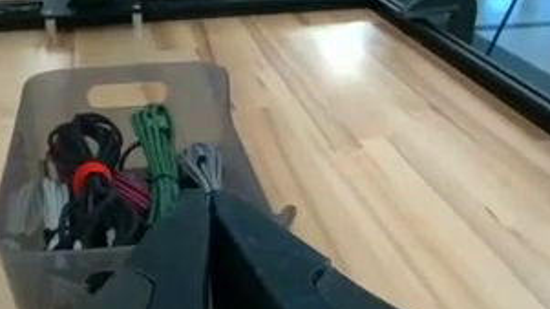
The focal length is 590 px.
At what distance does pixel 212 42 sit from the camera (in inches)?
26.88

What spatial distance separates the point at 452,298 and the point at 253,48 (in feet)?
1.27

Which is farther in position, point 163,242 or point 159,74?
point 159,74

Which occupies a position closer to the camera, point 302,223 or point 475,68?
point 302,223

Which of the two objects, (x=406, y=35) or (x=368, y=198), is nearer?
(x=368, y=198)

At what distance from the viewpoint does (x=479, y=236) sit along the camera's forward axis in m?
0.41

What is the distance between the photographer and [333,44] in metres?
0.69

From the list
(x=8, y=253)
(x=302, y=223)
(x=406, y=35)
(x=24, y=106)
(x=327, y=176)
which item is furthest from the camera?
(x=406, y=35)

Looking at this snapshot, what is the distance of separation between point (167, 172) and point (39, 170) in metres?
0.09

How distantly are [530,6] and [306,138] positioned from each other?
3.73 metres

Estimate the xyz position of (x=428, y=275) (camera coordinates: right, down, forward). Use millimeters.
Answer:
(86, 70, 378)

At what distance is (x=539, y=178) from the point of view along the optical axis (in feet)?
1.58

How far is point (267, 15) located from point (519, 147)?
0.37m

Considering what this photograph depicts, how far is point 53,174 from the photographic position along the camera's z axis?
345mm

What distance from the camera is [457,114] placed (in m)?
0.56

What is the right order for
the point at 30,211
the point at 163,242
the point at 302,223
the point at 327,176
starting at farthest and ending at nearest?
the point at 327,176 → the point at 302,223 → the point at 30,211 → the point at 163,242

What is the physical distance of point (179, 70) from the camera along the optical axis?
411mm

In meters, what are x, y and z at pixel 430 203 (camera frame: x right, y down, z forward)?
(0.103, 0.033, 0.441)

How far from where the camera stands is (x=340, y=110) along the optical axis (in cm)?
55.4

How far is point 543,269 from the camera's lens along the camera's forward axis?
0.39 m

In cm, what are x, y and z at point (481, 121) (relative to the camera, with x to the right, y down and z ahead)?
(17.2, -3.0, 55.4)

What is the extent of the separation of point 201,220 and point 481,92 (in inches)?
22.00

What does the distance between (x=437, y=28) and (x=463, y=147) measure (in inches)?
9.45
